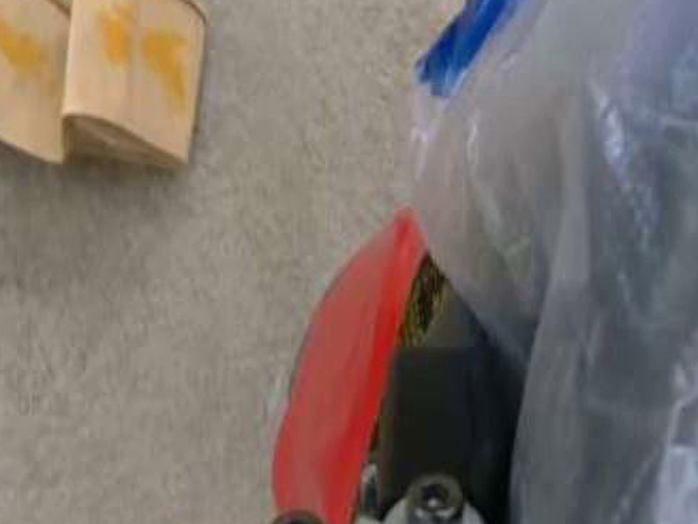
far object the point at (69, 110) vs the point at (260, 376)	The point at (260, 376)
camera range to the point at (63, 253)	0.43 metres
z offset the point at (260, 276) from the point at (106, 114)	0.07 metres
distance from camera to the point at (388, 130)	0.47 metres
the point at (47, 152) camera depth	0.38 metres
